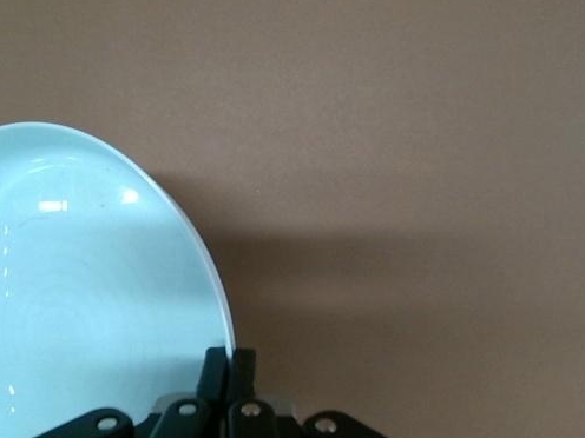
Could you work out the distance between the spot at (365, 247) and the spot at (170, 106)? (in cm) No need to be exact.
16
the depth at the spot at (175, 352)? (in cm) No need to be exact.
18
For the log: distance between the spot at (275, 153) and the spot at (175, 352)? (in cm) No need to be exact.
16
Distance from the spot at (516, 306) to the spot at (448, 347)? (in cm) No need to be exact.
5
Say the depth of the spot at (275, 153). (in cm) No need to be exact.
30
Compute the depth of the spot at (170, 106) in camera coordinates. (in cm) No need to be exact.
30
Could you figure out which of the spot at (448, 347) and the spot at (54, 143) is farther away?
spot at (448, 347)
